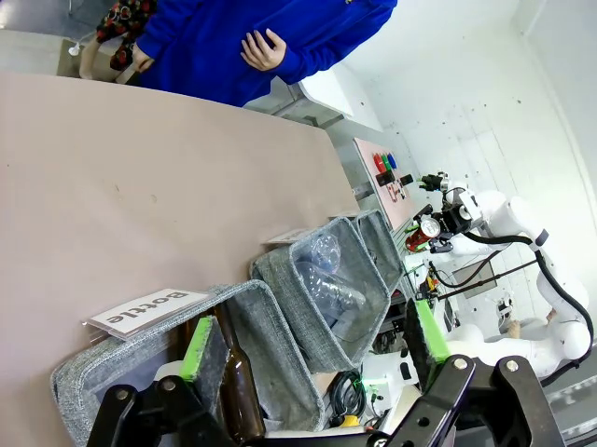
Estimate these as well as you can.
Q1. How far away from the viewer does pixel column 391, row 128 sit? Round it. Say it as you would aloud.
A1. three hundred twenty-five centimetres

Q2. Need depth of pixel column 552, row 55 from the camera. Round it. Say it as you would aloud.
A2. two hundred eighteen centimetres

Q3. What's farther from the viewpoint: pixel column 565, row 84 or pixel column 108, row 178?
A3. pixel column 565, row 84

